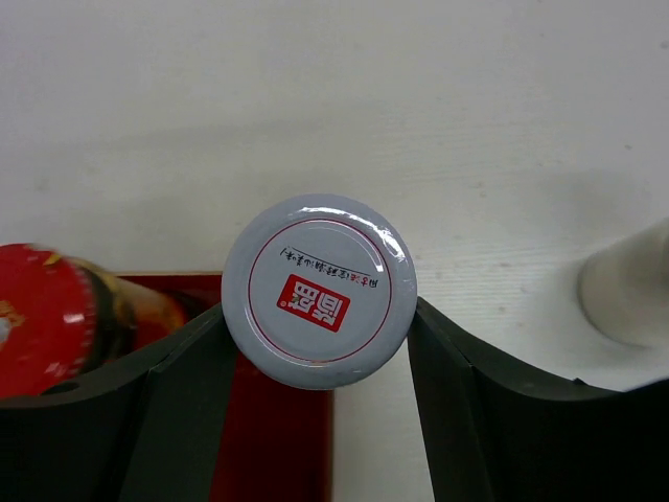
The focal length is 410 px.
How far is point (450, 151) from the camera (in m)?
0.299
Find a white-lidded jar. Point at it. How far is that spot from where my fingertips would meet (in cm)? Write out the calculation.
Where the fingertips would meet: at (322, 308), depth ≈ 14.9 cm
White-lidded jar: at (623, 284), depth ≈ 21.7 cm
Ahead = object depth − fingertip depth = 21.7 − 14.9 = 6.8 cm
Right of the fingertips ≈ 15.8 cm
Down from the fingertips ≈ -0.3 cm
Total distance = √(ahead² + right² + down²) = √(6.8² + 15.8² + (-0.3)²) = 17.2 cm
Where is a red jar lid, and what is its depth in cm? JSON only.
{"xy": [47, 300], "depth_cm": 15.3}
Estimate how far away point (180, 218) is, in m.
0.309
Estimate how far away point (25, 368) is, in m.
0.148
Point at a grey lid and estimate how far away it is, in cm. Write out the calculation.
Location: (319, 293)
Opposite edges: (251, 359), (388, 223)
Size in the image = √((388 − 251)² + (359 − 223)²) = 193 px
Physical size ≈ 6.0 cm
Distance = focal length × physical size / size in the image = 410 × 6.0 / 193 = 12.7 cm
